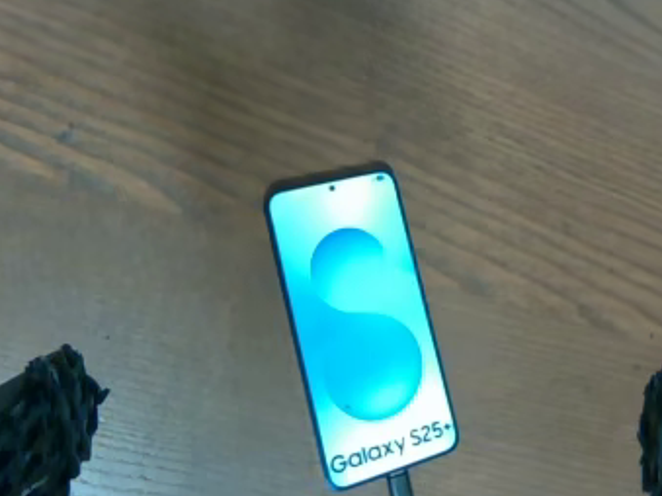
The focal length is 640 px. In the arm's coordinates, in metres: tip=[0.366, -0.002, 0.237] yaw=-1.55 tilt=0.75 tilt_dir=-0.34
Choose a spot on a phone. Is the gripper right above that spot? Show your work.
Phone: at (360, 323)
Spot straight below the gripper: (213, 349)
Gap right in the picture ≈ 0.074 m
Gap up in the picture ≈ 0.013 m
Picture right, in the arm's axes = (cos(yaw), sin(yaw)) = (cos(-1.55), sin(-1.55)) = (0.021, -1.000)
Picture up, in the arm's axes = (-sin(yaw), cos(yaw)) = (1.000, 0.021)
Move = gap right · picture right + gap up · picture up = 0.074 · (0.021, -1.000) + 0.013 · (1.000, 0.021) = (0.015, -0.074) m
Target = tip + move = (0.366, -0.002) + (0.015, -0.074) = (0.381, -0.076) m
Length of the move = √(0.015² + (-0.074)²) = 0.076 m
Lined up (within 0.02 m)? 0.076 ≥ 0.02, so no
